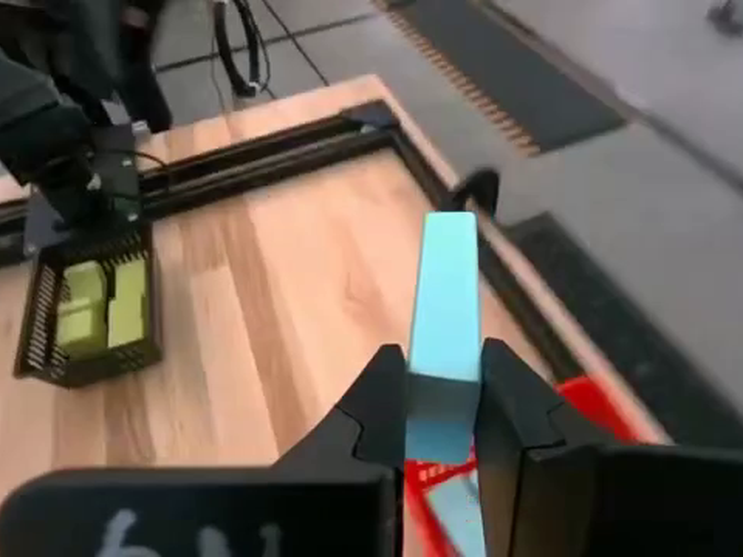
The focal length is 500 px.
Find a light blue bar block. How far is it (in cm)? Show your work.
Pixel: (445, 350)
Edges: (413, 336), (481, 339)
Apparent size = √((481 - 413)² + (339 - 336)²) = 68 px
Actual size ≈ 1.4 cm
Depth = focal length × actual size / apparent size = 500 × 1.4 / 68 = 10.3 cm
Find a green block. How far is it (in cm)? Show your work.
Pixel: (82, 276)
Edges: (65, 281), (104, 281)
Apparent size = 104 - 65 = 39 px
Actual size ≈ 3.6 cm
Depth = focal length × actual size / apparent size = 500 × 3.6 / 39 = 46.2 cm
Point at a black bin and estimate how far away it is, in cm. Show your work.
Pixel: (45, 364)
Edges: (24, 321), (158, 298)
Apparent size = √((158 - 24)² + (321 - 298)²) = 136 px
Actual size ≈ 11.6 cm
Depth = focal length × actual size / apparent size = 500 × 11.6 / 136 = 42.6 cm
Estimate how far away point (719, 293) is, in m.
1.483
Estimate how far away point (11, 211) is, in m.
0.592
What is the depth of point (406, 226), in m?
0.538
